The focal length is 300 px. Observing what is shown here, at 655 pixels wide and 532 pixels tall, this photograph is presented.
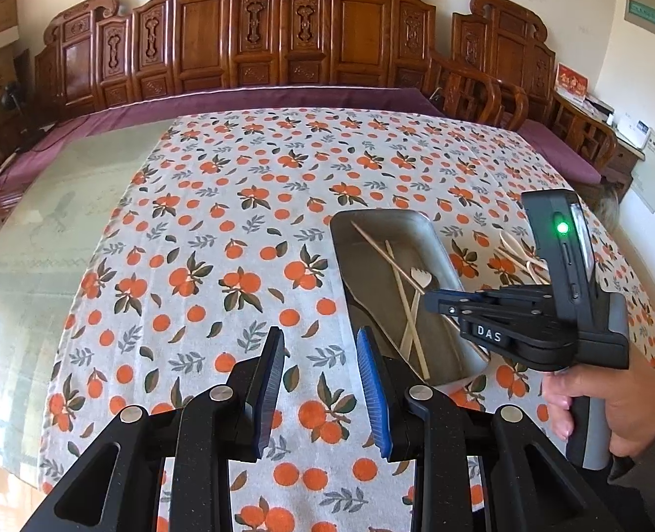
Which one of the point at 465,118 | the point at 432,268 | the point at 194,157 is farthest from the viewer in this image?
the point at 465,118

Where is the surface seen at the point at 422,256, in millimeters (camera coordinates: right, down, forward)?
(119, -11, 367)

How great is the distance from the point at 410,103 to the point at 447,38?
0.519 metres

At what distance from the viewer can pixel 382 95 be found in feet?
3.626

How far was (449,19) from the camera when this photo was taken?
1.021 meters

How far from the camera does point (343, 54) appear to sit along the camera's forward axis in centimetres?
109.6

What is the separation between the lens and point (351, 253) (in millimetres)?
368

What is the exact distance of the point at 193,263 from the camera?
0.345 metres

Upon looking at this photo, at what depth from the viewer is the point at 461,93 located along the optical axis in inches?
36.33

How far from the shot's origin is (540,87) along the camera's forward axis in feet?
3.839

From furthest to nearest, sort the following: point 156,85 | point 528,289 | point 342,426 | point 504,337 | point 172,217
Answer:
point 156,85
point 172,217
point 342,426
point 528,289
point 504,337

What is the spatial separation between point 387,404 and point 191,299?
286 mm

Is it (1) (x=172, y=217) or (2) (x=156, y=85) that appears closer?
(1) (x=172, y=217)

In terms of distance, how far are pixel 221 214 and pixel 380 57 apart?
1.179 metres

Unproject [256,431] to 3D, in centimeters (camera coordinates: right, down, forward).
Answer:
(-1.9, 4.5, 7.2)

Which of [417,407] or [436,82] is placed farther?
[436,82]

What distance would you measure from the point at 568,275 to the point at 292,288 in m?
0.268

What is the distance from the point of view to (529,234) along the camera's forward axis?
43.2 cm

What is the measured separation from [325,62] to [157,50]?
0.779m

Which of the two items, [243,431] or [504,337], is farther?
[504,337]

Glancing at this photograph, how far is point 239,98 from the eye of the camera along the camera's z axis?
3.326ft

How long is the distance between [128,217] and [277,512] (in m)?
0.434

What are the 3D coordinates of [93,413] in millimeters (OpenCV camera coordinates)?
(-233, 150, 210)
